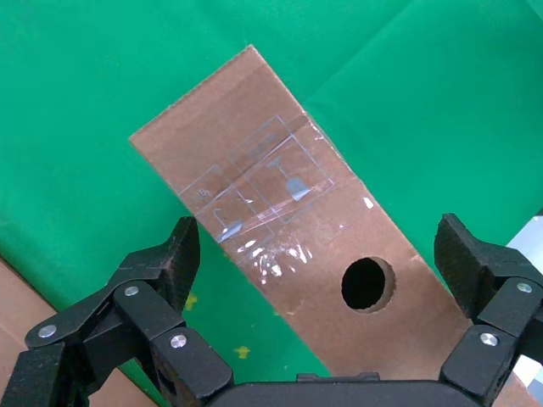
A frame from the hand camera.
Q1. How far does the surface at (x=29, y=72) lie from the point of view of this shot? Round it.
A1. It's 0.32 m away.

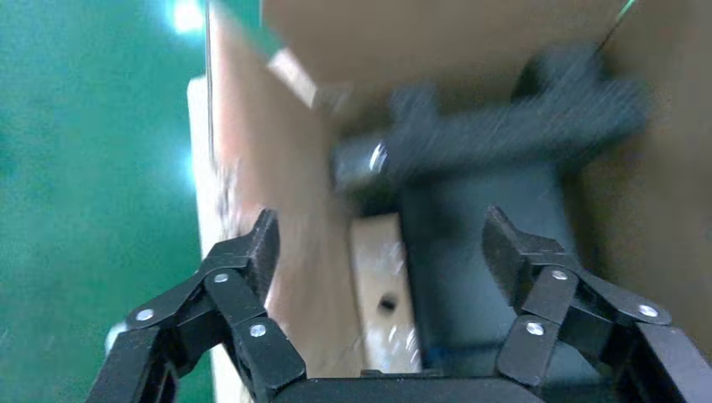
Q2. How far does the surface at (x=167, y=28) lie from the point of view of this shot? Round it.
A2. It's 0.43 m away.

